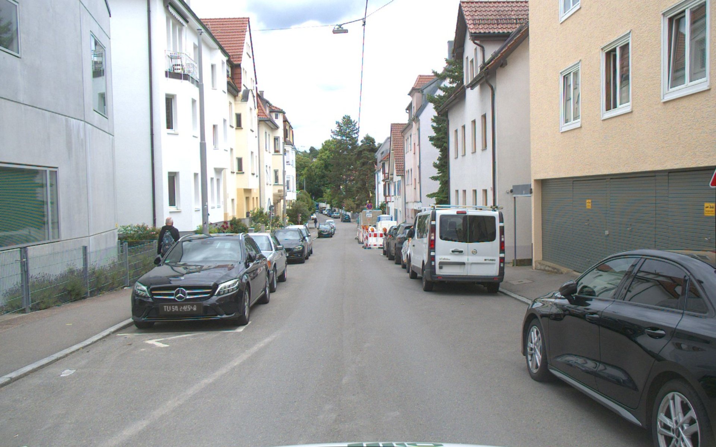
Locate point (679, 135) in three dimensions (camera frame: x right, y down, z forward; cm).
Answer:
(553, -141, 1054)

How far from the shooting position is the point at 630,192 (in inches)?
509

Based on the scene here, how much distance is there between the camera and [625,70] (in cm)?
1282

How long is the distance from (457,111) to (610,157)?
17108 mm

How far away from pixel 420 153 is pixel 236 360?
131ft

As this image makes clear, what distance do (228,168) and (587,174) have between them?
24718mm

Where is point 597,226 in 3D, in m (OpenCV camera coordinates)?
(5.68, 0.15, 14.67)

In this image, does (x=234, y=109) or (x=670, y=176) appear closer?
(x=670, y=176)

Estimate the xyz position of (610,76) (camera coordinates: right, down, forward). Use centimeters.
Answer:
(548, -304, 1339)

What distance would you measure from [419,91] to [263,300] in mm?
37639

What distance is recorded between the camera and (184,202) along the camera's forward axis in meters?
26.0

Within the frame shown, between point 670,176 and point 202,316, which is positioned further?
point 670,176

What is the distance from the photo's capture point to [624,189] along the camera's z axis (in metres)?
13.2

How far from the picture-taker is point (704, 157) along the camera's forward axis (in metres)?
9.90

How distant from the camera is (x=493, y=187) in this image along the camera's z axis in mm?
23246

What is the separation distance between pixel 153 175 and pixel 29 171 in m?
11.6

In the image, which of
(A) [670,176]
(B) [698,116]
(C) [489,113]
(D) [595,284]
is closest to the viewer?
(D) [595,284]

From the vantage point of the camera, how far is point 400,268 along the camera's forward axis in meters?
22.2

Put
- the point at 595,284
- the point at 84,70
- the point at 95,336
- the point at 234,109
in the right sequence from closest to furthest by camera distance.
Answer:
1. the point at 595,284
2. the point at 95,336
3. the point at 84,70
4. the point at 234,109

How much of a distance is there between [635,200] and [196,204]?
20.0 meters

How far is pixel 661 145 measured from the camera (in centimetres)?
1115

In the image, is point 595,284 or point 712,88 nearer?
point 595,284

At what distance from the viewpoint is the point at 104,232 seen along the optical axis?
57.9 ft
